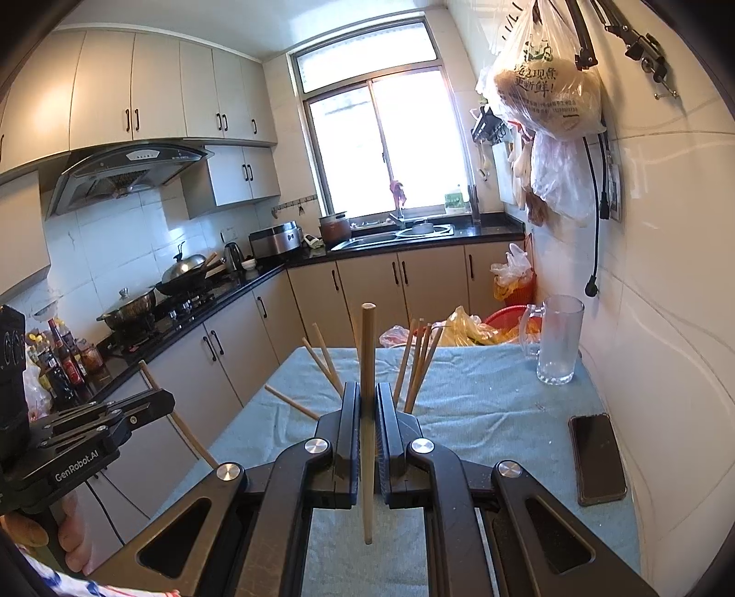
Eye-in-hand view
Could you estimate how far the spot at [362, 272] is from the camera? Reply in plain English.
The range from the camera to the spot at [362, 272] is 5 feet.

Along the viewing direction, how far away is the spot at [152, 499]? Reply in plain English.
The scene depth at the spot at [152, 499] is 2 feet.

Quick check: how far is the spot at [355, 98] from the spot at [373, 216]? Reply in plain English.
From the spot at [355, 98] to the spot at [373, 216] it is 3 feet.

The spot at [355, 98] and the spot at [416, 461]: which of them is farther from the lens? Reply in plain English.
Of the two, the spot at [355, 98] and the spot at [416, 461], the farther is the spot at [355, 98].

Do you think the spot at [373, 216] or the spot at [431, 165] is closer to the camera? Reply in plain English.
Between the spot at [373, 216] and the spot at [431, 165], the lens is nearest to the spot at [431, 165].

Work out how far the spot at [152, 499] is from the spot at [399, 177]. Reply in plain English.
A string stretched from the spot at [152, 499] to the spot at [399, 177] would measure 8 feet.

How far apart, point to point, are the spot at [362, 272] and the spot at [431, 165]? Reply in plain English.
The distance separating the spot at [362, 272] and the spot at [431, 165] is roughly 3 feet.

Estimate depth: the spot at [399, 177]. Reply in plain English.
From the viewpoint of this photo, the spot at [399, 177] is 6 feet away.

